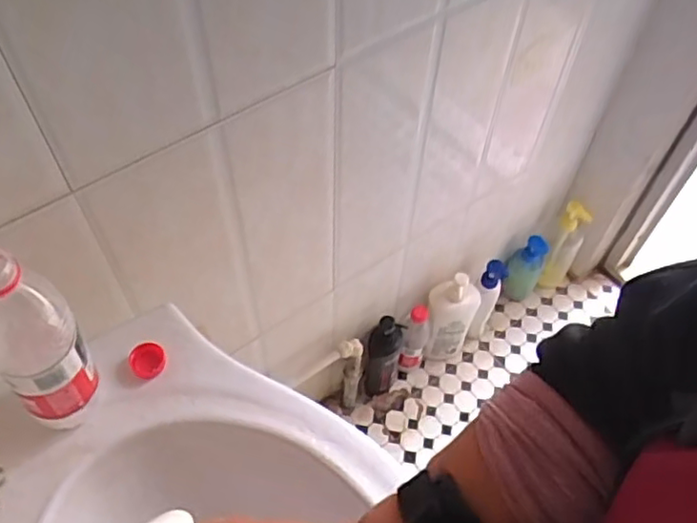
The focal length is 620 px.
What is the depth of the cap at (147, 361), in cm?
58.0
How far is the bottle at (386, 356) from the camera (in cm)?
128.8
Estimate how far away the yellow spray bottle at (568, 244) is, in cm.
140.8
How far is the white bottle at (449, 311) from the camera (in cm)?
131.1
